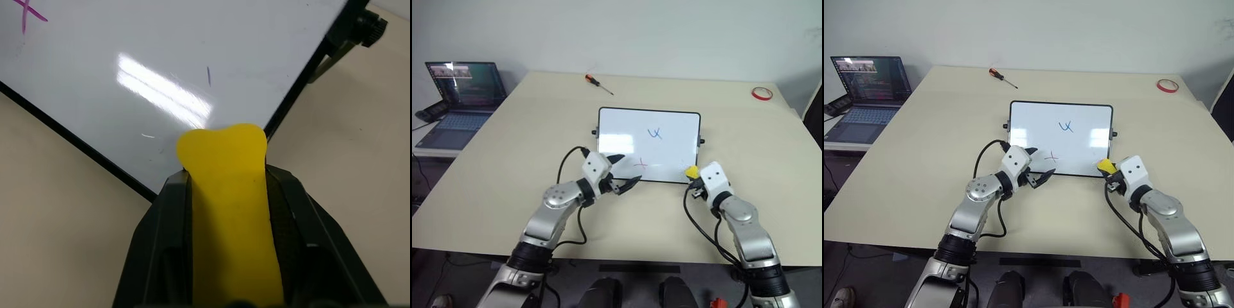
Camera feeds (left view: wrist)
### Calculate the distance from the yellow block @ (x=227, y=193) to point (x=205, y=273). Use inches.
I'd say 1.1 inches.

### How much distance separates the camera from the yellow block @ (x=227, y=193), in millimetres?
Roughly 88 millimetres.

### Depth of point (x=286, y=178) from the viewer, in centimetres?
Approximately 8.2 centimetres.

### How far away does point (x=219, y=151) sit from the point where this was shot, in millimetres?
95 millimetres.

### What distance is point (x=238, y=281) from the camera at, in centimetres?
Estimated at 8.1 centimetres.

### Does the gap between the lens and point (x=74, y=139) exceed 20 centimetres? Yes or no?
No

